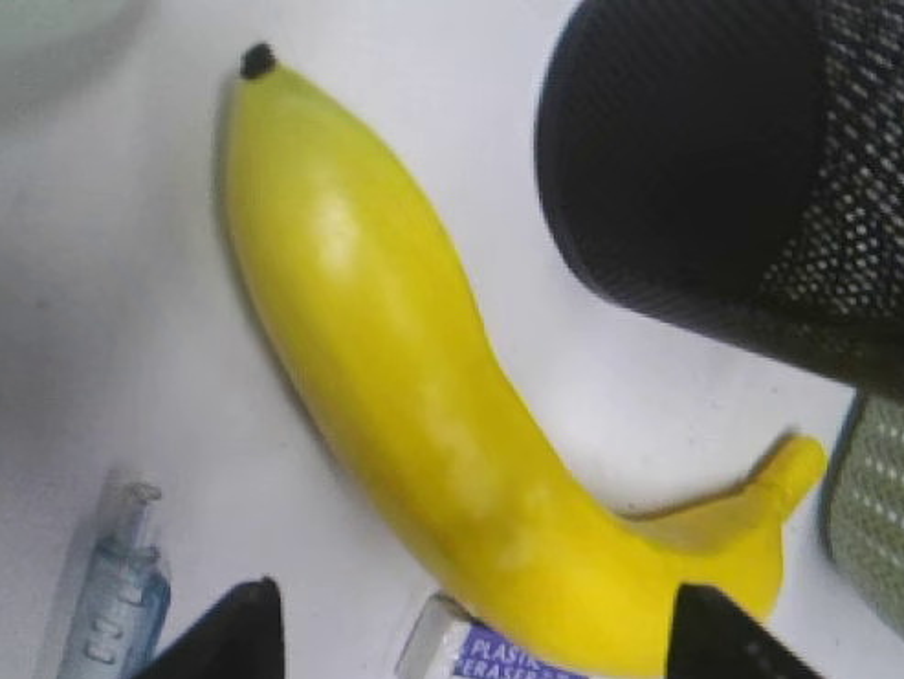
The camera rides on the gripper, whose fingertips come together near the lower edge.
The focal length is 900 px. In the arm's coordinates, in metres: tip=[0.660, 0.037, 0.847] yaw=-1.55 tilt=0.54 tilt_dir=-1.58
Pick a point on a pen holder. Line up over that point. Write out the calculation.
Pen holder: pixel (785, 166)
Going straight down, the gripper lands at: (285, 454)
Gap right in the image: about 0.052 m
Gap up in the image: about 0.058 m
Image right, in the arm's axes = (cos(yaw), sin(yaw)) = (cos(-1.55), sin(-1.55)) = (0.021, -1.000)
Image up, in the arm's axes = (-sin(yaw), cos(yaw)) = (1.000, 0.021)
Move = gap right * image right + gap up * image up = 0.052 * (0.021, -1.000) + 0.058 * (1.000, 0.021) = (0.059, -0.051) m
Goal = tip + move = (0.660, 0.037) + (0.059, -0.051) = (0.719, -0.014) m
Distance to move = sqrt(0.059^2 + (-0.051)^2) = 0.078 m
Lined up to begin with (within 0.02 m)? 0.078 >= 0.02, so no
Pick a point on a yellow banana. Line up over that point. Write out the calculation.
Yellow banana: pixel (420, 422)
Going straight down, the gripper lands at: (285, 454)
Gap right in the image: about 0.013 m
Gap up in the image: about 0.015 m
Image right, in the arm's axes = (cos(yaw), sin(yaw)) = (cos(-1.55), sin(-1.55)) = (0.021, -1.000)
Image up, in the arm's axes = (-sin(yaw), cos(yaw)) = (1.000, 0.021)
Move = gap right * image right + gap up * image up = 0.013 * (0.021, -1.000) + 0.015 * (1.000, 0.021) = (0.015, -0.013) m
Goal = tip + move = (0.660, 0.037) + (0.015, -0.013) = (0.675, 0.024) m
Distance to move = sqrt(0.015^2 + (-0.013)^2) = 0.01985 m
Lined up to begin with (within 0.02 m)? 0.01985 < 0.02, so yes
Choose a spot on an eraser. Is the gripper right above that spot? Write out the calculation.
Eraser: pixel (492, 667)
Going straight down, the gripper lands at: (285, 454)
Gap right in the image: about 0.042 m
Gap up in the image: about -0.060 m
Image right, in the arm's axes = (cos(yaw), sin(yaw)) = (cos(-1.55), sin(-1.55)) = (0.021, -1.000)
Image up, in the arm's axes = (-sin(yaw), cos(yaw)) = (1.000, 0.021)
Move = gap right * image right + gap up * image up = 0.042 * (0.021, -1.000) + (-0.060) * (1.000, 0.021) = (-0.059, -0.043) m
Goal = tip + move = (0.660, 0.037) + (-0.059, -0.043) = (0.601, -0.006) m
Distance to move = sqrt((-0.059)^2 + (-0.043)^2) = 0.073 m
Lined up (within 0.02 m)? 0.073 >= 0.02, so no
